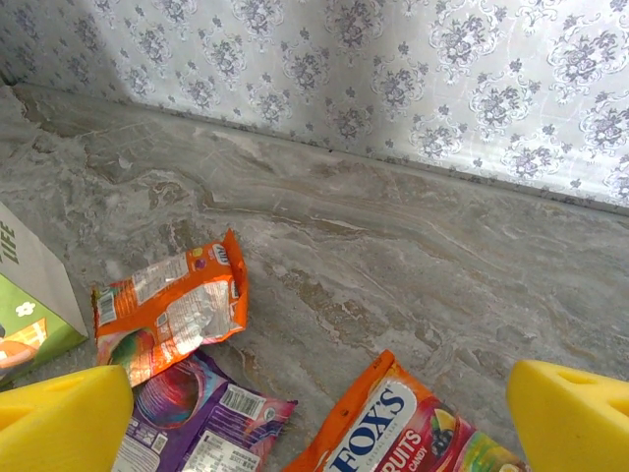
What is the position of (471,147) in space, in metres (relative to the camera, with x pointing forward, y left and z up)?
(0.477, -0.194, 0.110)

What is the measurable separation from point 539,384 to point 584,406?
1.3cm

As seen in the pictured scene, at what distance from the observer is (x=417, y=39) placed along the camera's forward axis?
40.4cm

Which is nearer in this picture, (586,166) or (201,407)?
(201,407)

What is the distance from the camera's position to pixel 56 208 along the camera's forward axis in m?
0.486

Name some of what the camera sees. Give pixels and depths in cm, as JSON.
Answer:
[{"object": "orange-yellow packet", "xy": [413, 428], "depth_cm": 29.2}, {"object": "orange packet", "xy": [172, 315], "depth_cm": 34.4}]

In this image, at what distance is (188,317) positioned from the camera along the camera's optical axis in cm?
33.9

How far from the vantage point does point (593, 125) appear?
1.330 ft

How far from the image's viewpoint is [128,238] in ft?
1.488

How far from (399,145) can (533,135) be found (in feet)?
0.516

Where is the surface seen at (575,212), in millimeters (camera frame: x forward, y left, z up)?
(454, -310, 28)

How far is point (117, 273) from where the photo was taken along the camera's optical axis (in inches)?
16.68

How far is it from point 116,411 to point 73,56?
0.700 m

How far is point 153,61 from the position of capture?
0.552 meters

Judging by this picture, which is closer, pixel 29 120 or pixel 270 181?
pixel 270 181

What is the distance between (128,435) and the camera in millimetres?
306

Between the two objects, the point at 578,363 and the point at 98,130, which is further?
the point at 98,130

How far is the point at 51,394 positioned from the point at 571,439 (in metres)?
0.101
